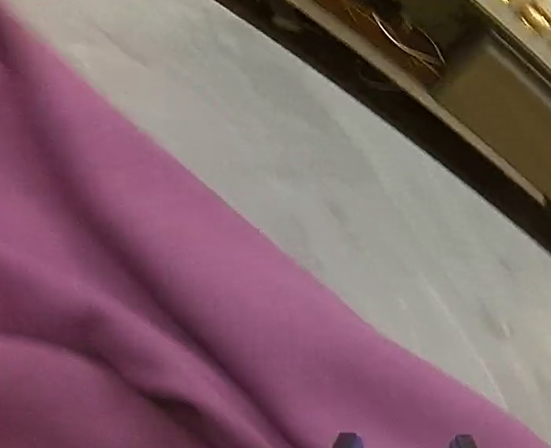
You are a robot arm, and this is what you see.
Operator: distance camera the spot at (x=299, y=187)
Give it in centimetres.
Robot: ~36.1 centimetres
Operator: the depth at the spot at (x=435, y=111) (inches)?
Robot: ~57.8 inches
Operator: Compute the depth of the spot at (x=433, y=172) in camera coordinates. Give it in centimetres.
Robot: ~48.1 centimetres
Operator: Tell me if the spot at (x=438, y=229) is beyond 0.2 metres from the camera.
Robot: Yes
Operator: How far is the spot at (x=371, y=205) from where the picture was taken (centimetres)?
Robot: ~39.0 centimetres
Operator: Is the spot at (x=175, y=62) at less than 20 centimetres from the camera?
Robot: No
